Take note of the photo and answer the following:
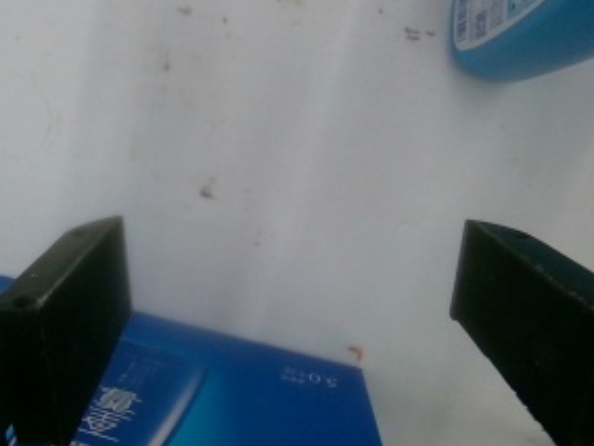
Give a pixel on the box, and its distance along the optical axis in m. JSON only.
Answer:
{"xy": [222, 419], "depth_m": 0.199}

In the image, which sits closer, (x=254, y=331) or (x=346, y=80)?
(x=346, y=80)

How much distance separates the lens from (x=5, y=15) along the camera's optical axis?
9.75 inches

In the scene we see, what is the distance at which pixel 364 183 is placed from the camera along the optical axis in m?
0.269

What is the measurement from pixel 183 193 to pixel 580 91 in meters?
0.226

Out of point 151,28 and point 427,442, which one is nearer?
point 151,28

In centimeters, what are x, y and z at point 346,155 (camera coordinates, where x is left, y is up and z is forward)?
(-2.7, 3.8, 26.5)

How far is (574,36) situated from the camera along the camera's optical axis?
16.6 centimetres

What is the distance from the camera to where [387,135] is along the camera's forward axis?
0.264 m

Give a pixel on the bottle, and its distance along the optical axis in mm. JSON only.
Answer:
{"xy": [555, 19], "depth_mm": 163}

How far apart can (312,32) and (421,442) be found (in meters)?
0.261

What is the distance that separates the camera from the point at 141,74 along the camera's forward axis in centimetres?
25.5

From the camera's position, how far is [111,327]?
0.305 feet

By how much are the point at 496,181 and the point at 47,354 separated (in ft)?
0.842

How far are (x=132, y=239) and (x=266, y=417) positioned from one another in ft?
0.440

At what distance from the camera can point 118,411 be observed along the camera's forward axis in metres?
0.185

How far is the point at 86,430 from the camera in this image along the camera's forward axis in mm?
170

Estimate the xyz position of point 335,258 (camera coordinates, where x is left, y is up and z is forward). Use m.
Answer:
(-0.022, -0.021, 0.276)
